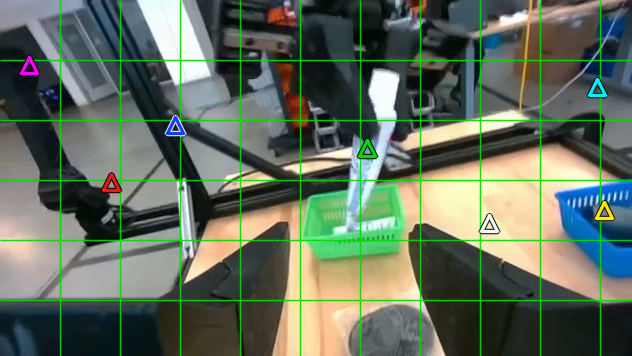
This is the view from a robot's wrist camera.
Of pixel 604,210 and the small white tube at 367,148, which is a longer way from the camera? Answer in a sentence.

As for pixel 604,210 and the small white tube at 367,148, the farther away is pixel 604,210.

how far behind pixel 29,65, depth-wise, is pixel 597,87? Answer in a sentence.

The distance from the camera to pixel 597,87 minus the distance to pixel 29,65 comes out to 2.047 metres.

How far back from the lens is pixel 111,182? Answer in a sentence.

From the look of it, pixel 111,182 is 3.093 metres from the camera.

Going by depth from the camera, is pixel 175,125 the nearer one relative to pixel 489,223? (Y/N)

N.

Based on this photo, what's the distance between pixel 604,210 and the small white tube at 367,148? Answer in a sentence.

The real-world distance between pixel 604,210 and the small white tube at 367,148 is approximately 0.392 metres.

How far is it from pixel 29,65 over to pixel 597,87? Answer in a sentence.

Pixel 29,65 and pixel 597,87 are 3.550 metres apart.

